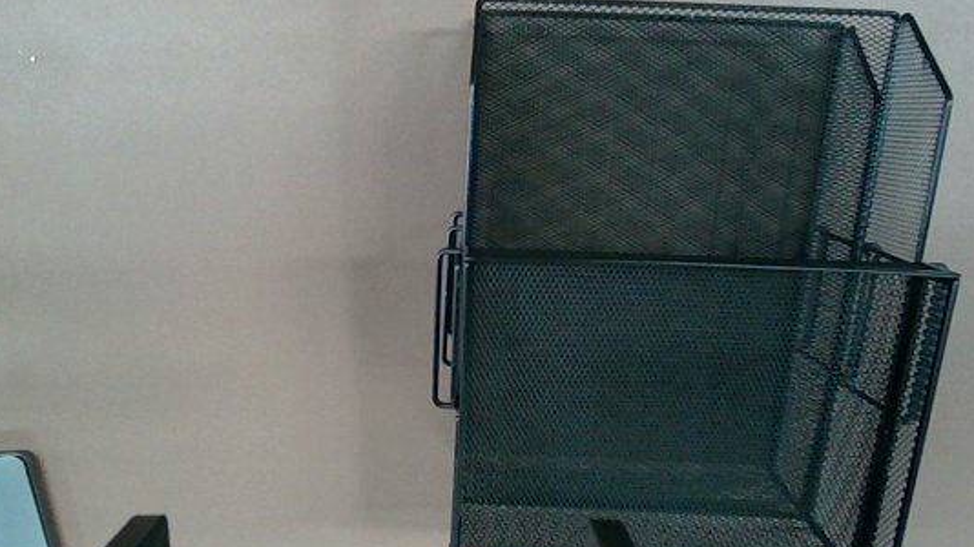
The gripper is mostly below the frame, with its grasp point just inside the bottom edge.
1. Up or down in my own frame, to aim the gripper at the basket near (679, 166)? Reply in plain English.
In the gripper's frame, pointing straight at the basket near (679, 166) requires the gripper to move up.
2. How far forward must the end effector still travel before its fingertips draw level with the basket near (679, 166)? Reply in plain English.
For the fingertips to be even with the basket near (679, 166), the arm must advance 334 mm.
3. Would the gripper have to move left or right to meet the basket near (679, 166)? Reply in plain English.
To grasp the basket near (679, 166), the jaws have to slide right.
